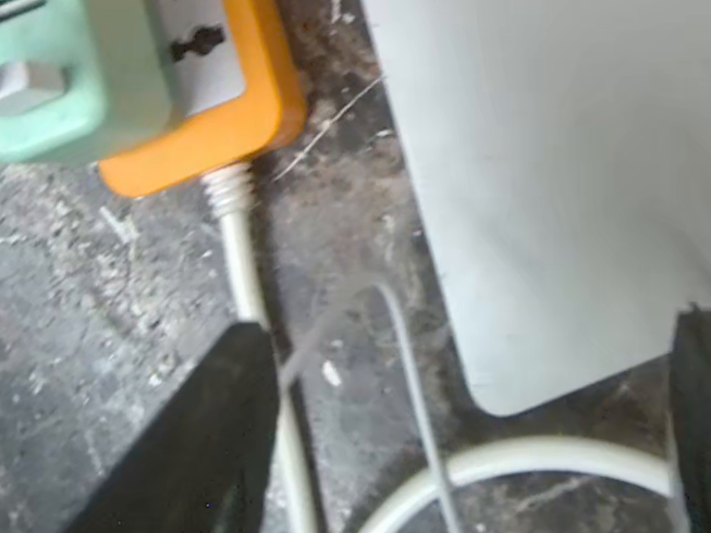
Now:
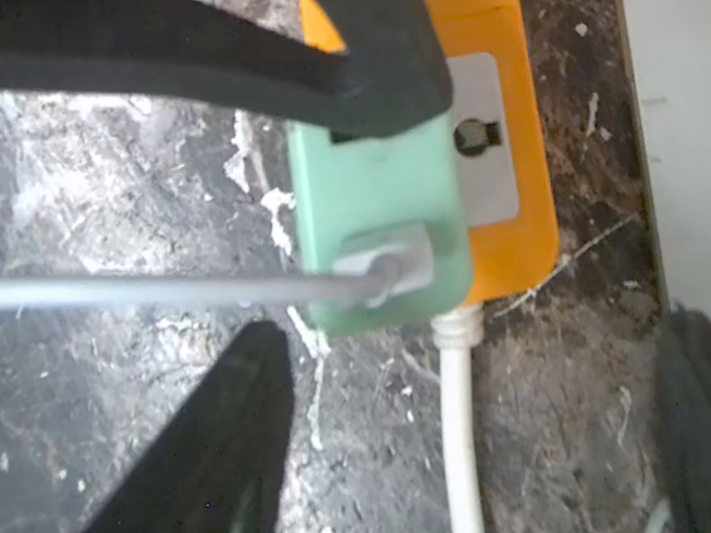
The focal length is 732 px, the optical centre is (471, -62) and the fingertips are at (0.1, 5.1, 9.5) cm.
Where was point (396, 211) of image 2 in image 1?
[27, 55]
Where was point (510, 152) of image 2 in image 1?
[233, 44]
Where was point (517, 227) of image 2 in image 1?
[244, 101]
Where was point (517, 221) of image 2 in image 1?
[243, 96]
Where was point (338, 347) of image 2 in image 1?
[144, 231]
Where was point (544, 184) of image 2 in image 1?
[263, 61]
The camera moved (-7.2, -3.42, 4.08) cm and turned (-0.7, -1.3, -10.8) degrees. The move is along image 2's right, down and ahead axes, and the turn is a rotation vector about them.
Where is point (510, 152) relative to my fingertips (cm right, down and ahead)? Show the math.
Same point in image 1: (233, 44)
Lens distortion: small
Without the rotation = (233, 44) rotated by (0.7, 1.3, 10.8) degrees = (237, -10)
Parallax in x = 237 - 510 = -273 px
Pixels from centre = 237 - 471 = -234 px
Depth = (focal length * move right - pixels from centre * move ahead) / parallax = (732 * (-7.2) - (-234) * 4.08) / (-273) = (-5270.4 - (-954.72)) / (-273) = -4315.68 / (-273) = 15.8 cm
Right of the camera ≈ 0.8 cm
Down from the camera ≈ 4.3 cm
From the fingertips = (right, down, depth) - fingertips = (0.8, 4.3, 15.8) - (0.1, 5.1, 9.5) = (0.7, -0.8, 6.3) cm
Is that point where the fingertips would close? no
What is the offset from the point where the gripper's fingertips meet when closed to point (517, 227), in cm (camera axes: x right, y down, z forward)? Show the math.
Same point in image 1: (244, 101)
Lens distortion: small
Without the rotation = (244, 101) rotated by (0.7, 1.3, 10.8) degrees = (237, 47)
Parallax in x = 237 - 517 = -280 px
Pixels from centre = 237 - 471 = -234 px
Depth = (focal length * move right - pixels from centre * move ahead) / parallax = (732 * (-7.2) - (-234) * 4.08) / (-280) = (-5270.4 - (-954.72)) / (-280) = -4315.68 / (-280) = 15.4 cm
Right of the camera ≈ 1.0 cm
Down from the camera ≈ 5.7 cm
From the fingertips = (right, down, depth) - fingertips = (1.0, 5.7, 15.4) - (0.1, 5.1, 9.5) = (0.9, 0.6, 5.9) cm
Is that point where the fingertips would close? no
